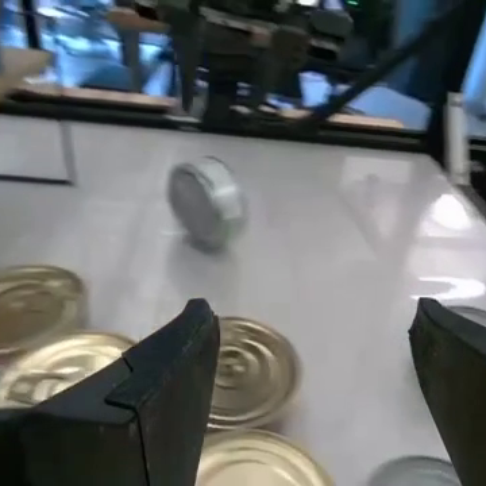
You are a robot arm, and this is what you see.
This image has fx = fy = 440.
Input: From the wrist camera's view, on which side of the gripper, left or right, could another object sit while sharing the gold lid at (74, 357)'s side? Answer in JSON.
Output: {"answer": "left"}
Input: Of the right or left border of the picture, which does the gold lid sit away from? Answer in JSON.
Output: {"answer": "right"}
